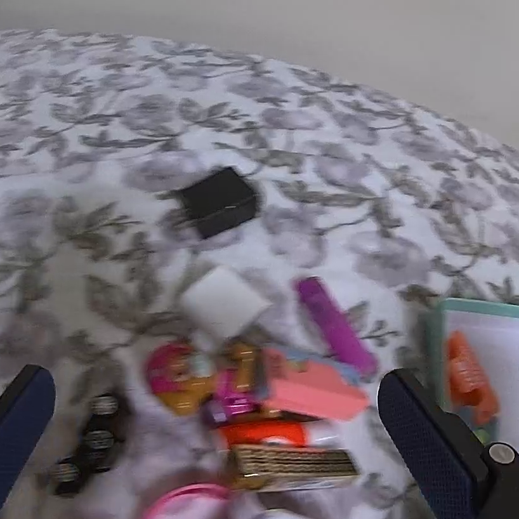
If the black cube-shaped charger and the purple plastic tube traded places in a tray, with the purple plastic tube moving to where the black cube-shaped charger is, which way in the image would the purple plastic tube move, left or right? Answer: left
Drawing a vertical divider line midway between the black cube-shaped charger and the coral-pink rectangular block at x=318, y=394, which side of it is the black cube-shaped charger on, left or right? Answer: left
Suppose the image is a map with north at the bottom. Is the black cube-shaped charger north of the gold ridged bar? Answer: no
